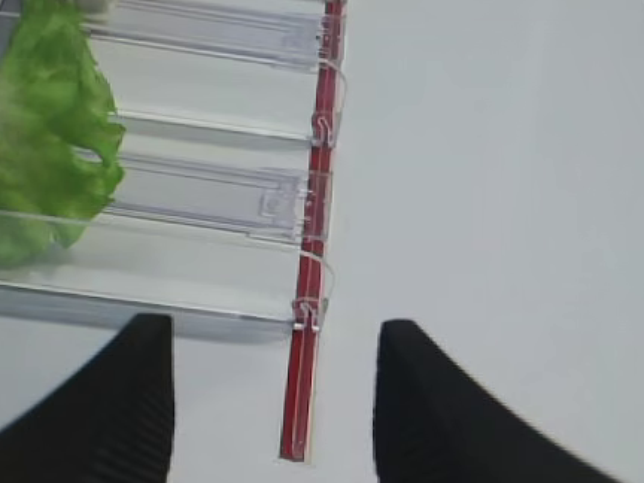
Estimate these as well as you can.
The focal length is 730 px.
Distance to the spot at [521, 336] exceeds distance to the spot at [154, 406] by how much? By about 227 mm.
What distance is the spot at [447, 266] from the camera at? It's about 345 mm away.
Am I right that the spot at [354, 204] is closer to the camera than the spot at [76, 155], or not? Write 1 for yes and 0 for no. 0
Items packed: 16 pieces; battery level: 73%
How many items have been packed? 16 pieces have been packed.
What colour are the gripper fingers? The gripper fingers are black.
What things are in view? There are clear plastic trays or racks, a red strip, something green and leafy, and two dark gripper fingers.
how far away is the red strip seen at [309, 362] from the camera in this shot Approximately 308 mm.
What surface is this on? A plain white surface.
